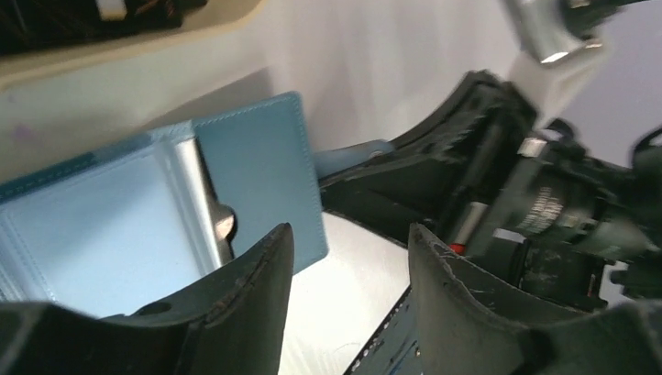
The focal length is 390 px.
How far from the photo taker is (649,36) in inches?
19.62

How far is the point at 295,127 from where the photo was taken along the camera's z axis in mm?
214

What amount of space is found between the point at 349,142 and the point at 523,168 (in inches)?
4.95

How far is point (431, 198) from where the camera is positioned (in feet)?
0.740

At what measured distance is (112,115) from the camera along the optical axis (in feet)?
0.525

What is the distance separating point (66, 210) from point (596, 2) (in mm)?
225

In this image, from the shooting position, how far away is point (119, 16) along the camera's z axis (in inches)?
5.72

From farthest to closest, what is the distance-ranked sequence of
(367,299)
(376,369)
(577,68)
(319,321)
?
(376,369) → (367,299) → (319,321) → (577,68)

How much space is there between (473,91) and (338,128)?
0.311ft

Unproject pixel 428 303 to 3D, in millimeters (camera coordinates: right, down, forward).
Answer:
(26, 31, 104)

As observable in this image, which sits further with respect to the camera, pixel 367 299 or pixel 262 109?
pixel 367 299

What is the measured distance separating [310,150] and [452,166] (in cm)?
7.9

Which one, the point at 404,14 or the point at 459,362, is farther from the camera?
the point at 404,14

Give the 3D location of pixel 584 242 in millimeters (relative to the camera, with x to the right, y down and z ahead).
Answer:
(145, 32, 216)

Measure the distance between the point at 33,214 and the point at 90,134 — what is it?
0.035m

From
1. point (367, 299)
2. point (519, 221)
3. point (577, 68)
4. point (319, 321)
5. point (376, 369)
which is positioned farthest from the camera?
point (376, 369)

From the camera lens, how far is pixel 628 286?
23.7 centimetres

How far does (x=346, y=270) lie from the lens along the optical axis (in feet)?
0.994

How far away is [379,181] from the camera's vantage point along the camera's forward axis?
0.225m

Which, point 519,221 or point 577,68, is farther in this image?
point 519,221

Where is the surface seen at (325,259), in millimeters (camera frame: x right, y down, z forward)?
(-3, 51, 282)

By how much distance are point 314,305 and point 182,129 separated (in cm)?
15.9

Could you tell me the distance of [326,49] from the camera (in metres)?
0.246
